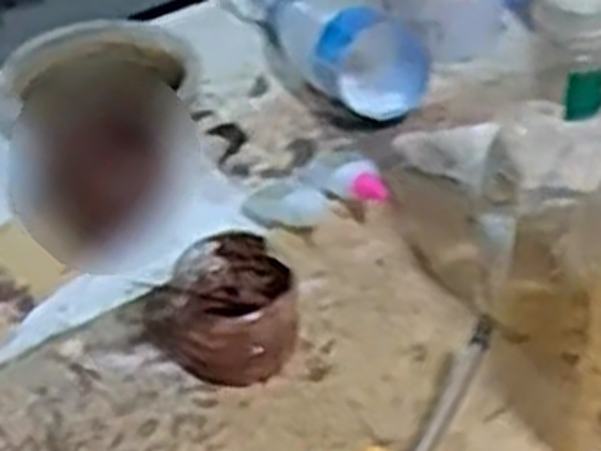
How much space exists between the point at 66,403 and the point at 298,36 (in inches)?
13.31

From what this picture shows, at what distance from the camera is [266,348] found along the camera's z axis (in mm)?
658

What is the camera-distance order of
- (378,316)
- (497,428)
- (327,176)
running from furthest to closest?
(327,176) → (378,316) → (497,428)

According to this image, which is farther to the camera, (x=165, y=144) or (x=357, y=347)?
(x=165, y=144)

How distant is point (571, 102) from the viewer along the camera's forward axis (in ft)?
1.981

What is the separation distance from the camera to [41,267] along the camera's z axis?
76.5cm

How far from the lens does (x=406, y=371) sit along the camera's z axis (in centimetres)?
68.2

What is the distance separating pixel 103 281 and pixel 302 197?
0.422 ft

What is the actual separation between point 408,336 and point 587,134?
0.472 ft

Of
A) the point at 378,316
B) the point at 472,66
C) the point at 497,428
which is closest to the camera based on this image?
the point at 497,428

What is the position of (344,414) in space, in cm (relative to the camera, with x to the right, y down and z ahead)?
(2.3, 9.6, 66.1)

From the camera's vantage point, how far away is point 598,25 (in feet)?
1.859

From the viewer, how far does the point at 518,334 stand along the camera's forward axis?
2.262 ft

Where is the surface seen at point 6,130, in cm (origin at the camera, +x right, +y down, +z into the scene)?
(-19.5, -6.3, 86.9)

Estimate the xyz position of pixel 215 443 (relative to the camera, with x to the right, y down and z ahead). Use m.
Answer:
(-0.042, 0.108, 0.646)

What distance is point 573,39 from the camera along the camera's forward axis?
1.893 ft

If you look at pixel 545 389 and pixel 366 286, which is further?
pixel 366 286

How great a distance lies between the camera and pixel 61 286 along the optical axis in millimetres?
726

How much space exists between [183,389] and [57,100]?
11.02 inches

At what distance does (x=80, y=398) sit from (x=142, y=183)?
211mm

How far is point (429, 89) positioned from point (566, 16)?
29.8cm

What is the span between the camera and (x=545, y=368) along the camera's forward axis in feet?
2.212
